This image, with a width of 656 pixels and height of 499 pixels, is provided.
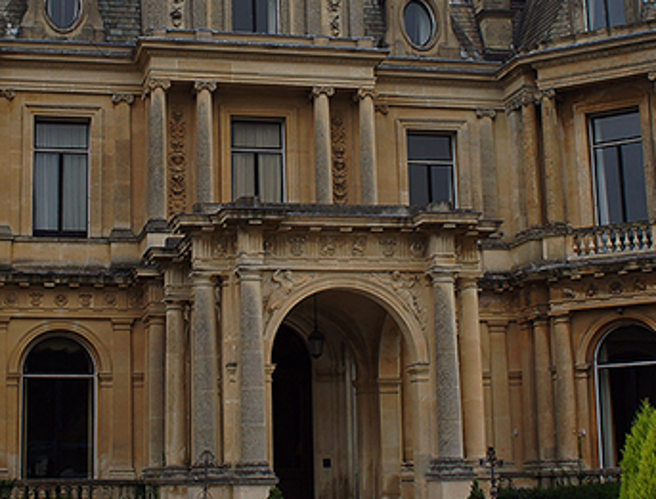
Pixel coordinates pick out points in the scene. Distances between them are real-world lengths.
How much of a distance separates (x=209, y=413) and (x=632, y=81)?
14.4m

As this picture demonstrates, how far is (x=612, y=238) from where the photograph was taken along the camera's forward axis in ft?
99.0

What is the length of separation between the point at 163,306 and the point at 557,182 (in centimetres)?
1055

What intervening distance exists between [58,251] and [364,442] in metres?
8.63

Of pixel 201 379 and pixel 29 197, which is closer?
pixel 201 379

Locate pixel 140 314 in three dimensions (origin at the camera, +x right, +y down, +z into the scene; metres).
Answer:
(-4.51, 1.57, 28.76)

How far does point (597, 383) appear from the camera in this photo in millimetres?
30439

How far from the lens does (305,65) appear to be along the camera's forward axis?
29.8 m

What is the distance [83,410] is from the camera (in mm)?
28799

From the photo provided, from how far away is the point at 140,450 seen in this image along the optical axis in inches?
1124

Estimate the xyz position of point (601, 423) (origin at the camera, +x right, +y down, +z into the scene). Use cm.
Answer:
(665, 425, 3034)

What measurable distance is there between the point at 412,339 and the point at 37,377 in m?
9.63

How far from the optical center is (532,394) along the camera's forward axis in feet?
102

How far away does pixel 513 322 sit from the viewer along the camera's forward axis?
1241 inches

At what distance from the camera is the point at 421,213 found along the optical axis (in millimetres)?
24330

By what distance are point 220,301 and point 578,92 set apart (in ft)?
41.0

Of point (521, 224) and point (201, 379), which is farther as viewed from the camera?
point (521, 224)

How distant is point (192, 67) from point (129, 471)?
9.78 m

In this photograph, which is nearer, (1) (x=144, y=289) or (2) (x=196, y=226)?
(2) (x=196, y=226)

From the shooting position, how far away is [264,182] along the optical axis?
98.6 feet

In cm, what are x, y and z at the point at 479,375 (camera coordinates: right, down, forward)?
(304, 256, 2491)
